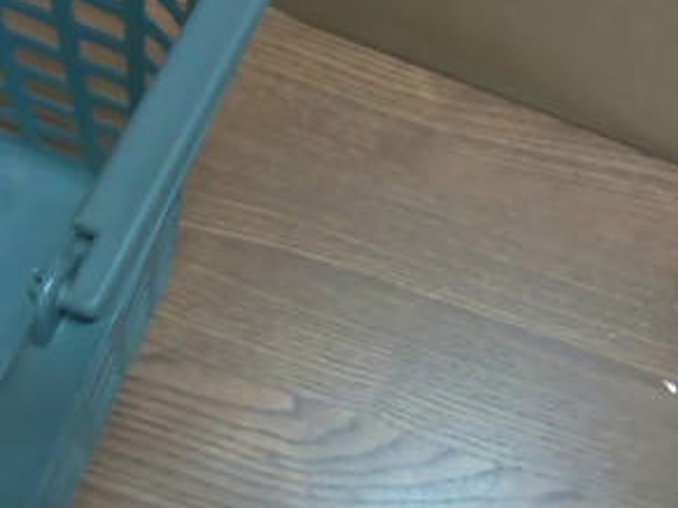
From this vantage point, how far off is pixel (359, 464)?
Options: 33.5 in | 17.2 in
17.2 in
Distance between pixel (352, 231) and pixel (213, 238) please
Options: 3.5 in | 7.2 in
3.5 in
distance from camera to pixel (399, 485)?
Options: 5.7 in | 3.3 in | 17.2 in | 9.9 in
17.2 in
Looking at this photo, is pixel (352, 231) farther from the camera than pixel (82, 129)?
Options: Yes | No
Yes
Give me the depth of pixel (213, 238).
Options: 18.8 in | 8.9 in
18.8 in
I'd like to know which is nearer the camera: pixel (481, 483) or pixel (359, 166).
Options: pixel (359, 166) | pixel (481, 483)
pixel (481, 483)
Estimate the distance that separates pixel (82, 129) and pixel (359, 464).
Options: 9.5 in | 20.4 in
9.5 in
